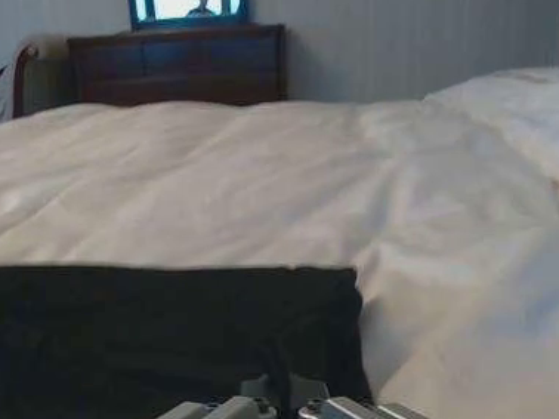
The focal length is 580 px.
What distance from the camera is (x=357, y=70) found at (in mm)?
3570

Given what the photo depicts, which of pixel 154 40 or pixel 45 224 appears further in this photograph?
pixel 154 40

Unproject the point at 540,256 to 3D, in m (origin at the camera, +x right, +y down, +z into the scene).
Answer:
(0.186, 0.034, 0.420)

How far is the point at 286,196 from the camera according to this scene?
64.9 cm

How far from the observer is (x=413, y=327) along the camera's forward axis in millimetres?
362

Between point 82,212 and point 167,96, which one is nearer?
point 82,212

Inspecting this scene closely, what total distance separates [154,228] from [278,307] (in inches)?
8.89

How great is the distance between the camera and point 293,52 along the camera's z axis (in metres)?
3.56

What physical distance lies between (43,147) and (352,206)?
67.8 centimetres

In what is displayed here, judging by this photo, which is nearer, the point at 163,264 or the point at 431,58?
the point at 163,264

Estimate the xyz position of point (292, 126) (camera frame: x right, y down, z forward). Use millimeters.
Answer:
(23, -157, 1133)

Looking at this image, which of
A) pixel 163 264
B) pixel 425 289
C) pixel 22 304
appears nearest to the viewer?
pixel 22 304

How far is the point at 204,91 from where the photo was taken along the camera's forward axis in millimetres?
3158

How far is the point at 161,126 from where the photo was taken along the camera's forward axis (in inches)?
45.58

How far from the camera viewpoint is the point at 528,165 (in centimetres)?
79.4

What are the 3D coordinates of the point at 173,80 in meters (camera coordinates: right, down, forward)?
(-0.570, -0.687, 3.155)

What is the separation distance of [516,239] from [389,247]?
0.324ft

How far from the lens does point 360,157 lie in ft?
2.64

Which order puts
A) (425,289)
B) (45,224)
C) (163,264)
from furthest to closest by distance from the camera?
(45,224), (163,264), (425,289)

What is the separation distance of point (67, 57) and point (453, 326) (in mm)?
3203

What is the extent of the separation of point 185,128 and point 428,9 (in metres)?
2.72

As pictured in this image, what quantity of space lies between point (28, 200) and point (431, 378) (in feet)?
1.64

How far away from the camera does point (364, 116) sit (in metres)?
1.26
